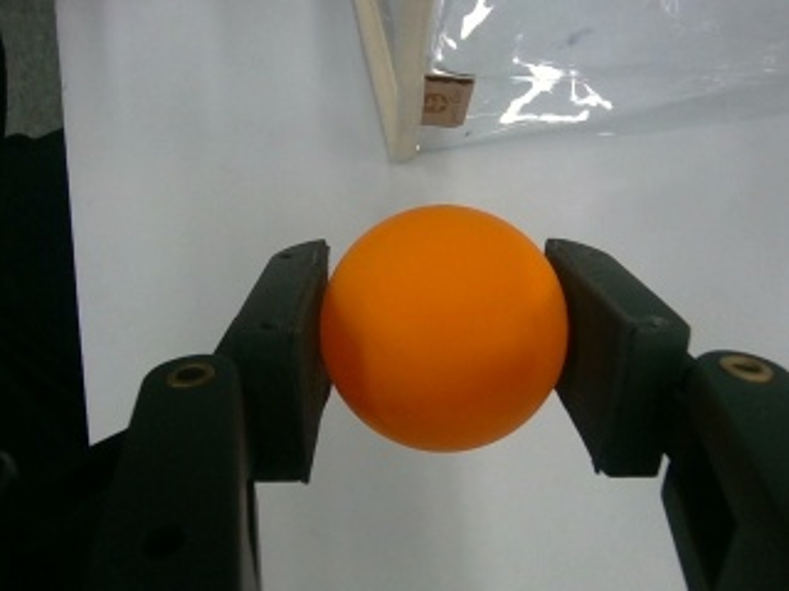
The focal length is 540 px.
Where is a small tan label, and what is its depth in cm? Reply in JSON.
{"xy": [447, 89], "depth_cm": 18.9}
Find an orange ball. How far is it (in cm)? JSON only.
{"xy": [445, 306], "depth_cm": 8.4}
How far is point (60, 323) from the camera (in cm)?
34.9
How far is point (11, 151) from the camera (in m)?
0.385
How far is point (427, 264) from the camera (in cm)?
8.7
